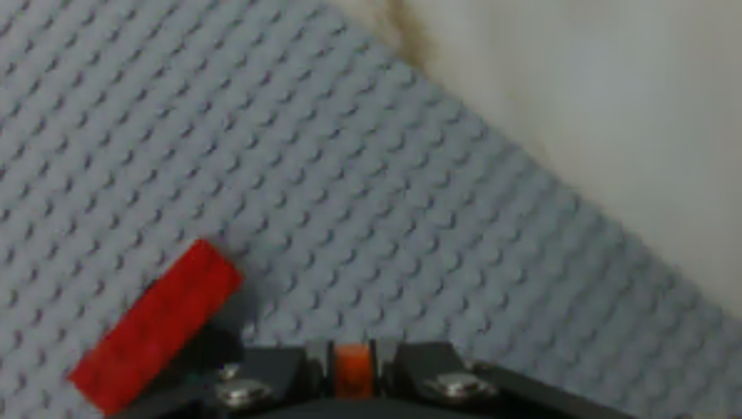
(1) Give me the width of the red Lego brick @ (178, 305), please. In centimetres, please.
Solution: 1.6 centimeters
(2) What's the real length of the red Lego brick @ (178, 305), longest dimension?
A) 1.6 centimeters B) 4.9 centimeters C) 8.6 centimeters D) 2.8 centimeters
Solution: B
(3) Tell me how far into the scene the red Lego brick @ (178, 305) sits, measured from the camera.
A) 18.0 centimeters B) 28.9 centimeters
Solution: B
